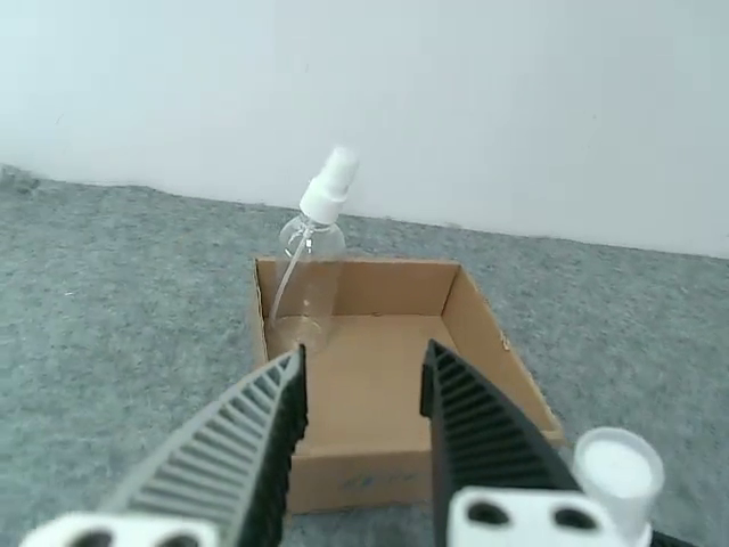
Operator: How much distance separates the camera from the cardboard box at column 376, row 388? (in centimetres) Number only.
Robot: 40
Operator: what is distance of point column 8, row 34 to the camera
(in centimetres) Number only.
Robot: 46
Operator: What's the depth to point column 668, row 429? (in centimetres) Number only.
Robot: 43
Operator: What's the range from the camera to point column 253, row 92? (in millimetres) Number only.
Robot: 518
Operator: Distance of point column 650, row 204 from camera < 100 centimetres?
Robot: Yes
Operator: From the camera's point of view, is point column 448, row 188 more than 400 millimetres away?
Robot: Yes
